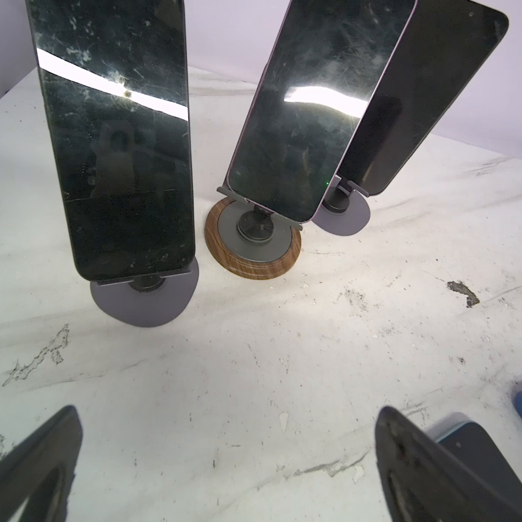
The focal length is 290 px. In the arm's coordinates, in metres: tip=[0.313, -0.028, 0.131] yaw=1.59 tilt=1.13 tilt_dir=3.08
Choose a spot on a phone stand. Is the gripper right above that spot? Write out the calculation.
Phone stand: at (144, 301)
Going straight down, the gripper lands at: (197, 461)
Error right in the picture ≈ -0.048 m
Error up in the picture ≈ 0.099 m
Picture right, in the arm's axes = (cos(yaw), sin(yaw)) = (cos(1.59), sin(1.59)) = (-0.019, 1.000)
Picture up, in the arm's axes = (-sin(yaw), cos(yaw)) = (-1.000, -0.019)
Move = error right * picture right + error up * picture up = -0.048 * (-0.019, 1.000) + 0.099 * (-1.000, -0.019) = (-0.098, -0.050) m
Goal = tip + move = (0.313, -0.028) + (-0.098, -0.050) = (0.215, -0.078) m
Length of the move = sqrt((-0.098)^2 + (-0.050)^2) = 0.110 m
Lined up (within 0.02 m)? 0.110 >= 0.02, so no
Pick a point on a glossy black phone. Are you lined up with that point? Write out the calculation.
Glossy black phone: at (338, 37)
Going straight down, the gripper lands at: (197, 461)
Error right in the picture ≈ 0.063 m
Error up in the picture ≈ 0.195 m
Picture right, in the arm's axes = (cos(yaw), sin(yaw)) = (cos(1.59), sin(1.59)) = (-0.019, 1.000)
Picture up, in the arm's axes = (-sin(yaw), cos(yaw)) = (-1.000, -0.019)
Move = error right * picture right + error up * picture up = 0.063 * (-0.019, 1.000) + 0.195 * (-1.000, -0.019) = (-0.196, 0.059) m
Goal = tip + move = (0.313, -0.028) + (-0.196, 0.059) = (0.117, 0.031) m
Length of the move = sqrt((-0.196)^2 + 0.059^2) = 0.205 m
Lined up (within 0.02 m)? 0.205 >= 0.02, so no
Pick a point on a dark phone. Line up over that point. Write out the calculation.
Dark phone: at (469, 441)
Going straight down, the gripper lands at: (197, 461)
Error right in the picture ≈ 0.189 m
Error up in the picture ≈ 0.009 m
Picture right, in the arm's axes = (cos(yaw), sin(yaw)) = (cos(1.59), sin(1.59)) = (-0.019, 1.000)
Picture up, in the arm's axes = (-sin(yaw), cos(yaw)) = (-1.000, -0.019)
Move = error right * picture right + error up * picture up = 0.189 * (-0.019, 1.000) + 0.009 * (-1.000, -0.019) = (-0.013, 0.189) m
Goal = tip + move = (0.313, -0.028) + (-0.013, 0.189) = (0.300, 0.161) m
Length of the move = sqrt((-0.013)^2 + 0.189^2) = 0.189 m
Lined up to begin with (within 0.02 m)? 0.189 >= 0.02, so no
